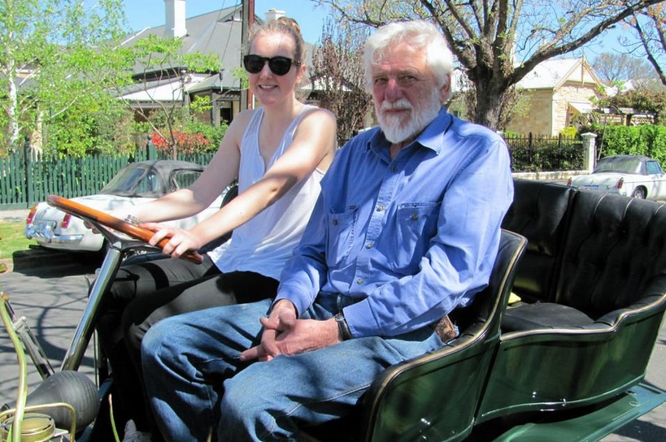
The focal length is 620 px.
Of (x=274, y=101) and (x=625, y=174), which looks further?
(x=625, y=174)

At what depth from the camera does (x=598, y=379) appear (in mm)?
2520

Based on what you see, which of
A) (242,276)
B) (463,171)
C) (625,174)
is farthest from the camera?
(625,174)

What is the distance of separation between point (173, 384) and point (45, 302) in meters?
5.14

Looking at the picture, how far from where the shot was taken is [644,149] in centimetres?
2667

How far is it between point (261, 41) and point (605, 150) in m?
27.0

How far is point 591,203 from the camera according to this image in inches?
130

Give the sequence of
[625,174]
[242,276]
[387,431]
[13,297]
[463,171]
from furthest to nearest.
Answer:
1. [625,174]
2. [13,297]
3. [242,276]
4. [463,171]
5. [387,431]

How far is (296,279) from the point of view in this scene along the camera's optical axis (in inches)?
91.9

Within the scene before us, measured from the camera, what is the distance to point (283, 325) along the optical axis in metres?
2.10

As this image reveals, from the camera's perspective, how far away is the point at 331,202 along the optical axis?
2484mm

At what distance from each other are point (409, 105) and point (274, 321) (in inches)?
37.1

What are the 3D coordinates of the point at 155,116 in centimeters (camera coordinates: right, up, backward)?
(-684, 403, -2395)

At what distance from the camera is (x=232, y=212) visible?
2.26 metres

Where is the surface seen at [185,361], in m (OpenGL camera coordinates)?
(-0.49, -0.47, -2.07)

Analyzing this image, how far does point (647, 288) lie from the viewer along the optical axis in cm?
279

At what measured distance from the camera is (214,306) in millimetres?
2416

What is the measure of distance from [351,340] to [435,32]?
3.91ft

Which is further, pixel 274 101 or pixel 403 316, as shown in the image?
pixel 274 101

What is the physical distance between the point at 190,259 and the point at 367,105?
19.9m

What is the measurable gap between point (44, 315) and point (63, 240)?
2472 millimetres

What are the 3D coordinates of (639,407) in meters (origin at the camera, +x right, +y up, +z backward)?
(1.31, -0.80, -2.65)
